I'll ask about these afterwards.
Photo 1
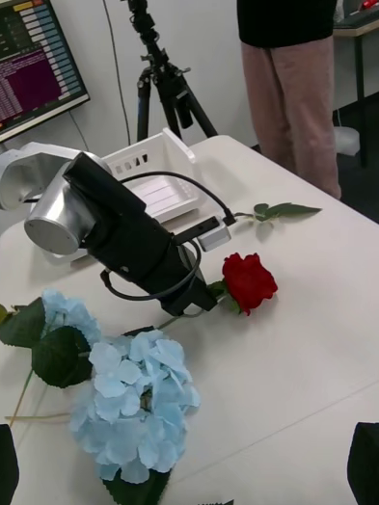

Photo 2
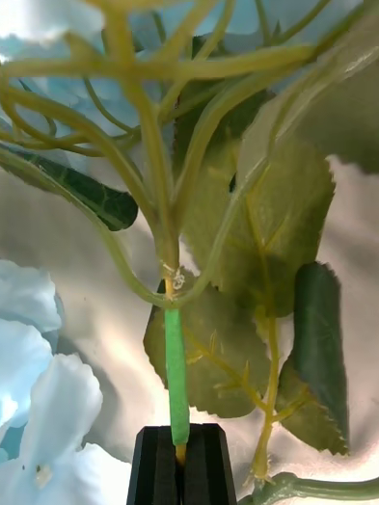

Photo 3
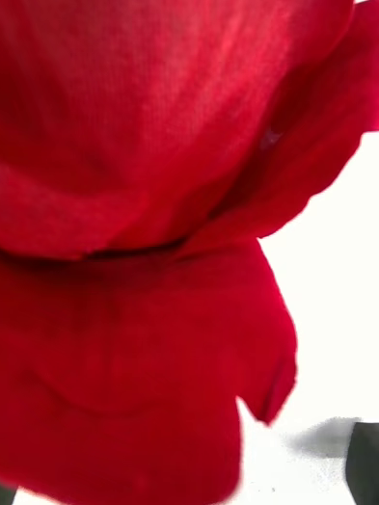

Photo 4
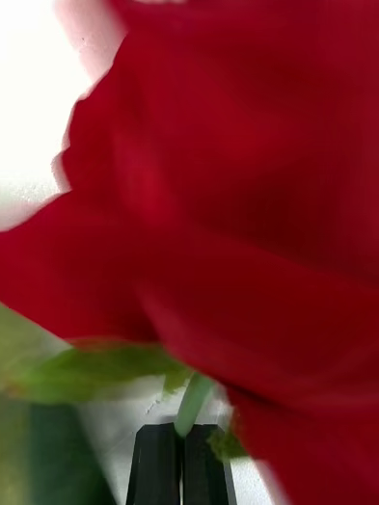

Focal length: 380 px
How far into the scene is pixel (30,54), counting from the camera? approximately 0.09 m
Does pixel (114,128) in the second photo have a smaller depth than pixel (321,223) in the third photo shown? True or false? false
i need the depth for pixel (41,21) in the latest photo approximately 0.09 m
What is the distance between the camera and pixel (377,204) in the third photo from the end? approximately 0.10 m
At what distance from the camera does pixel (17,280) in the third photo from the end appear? approximately 0.10 m
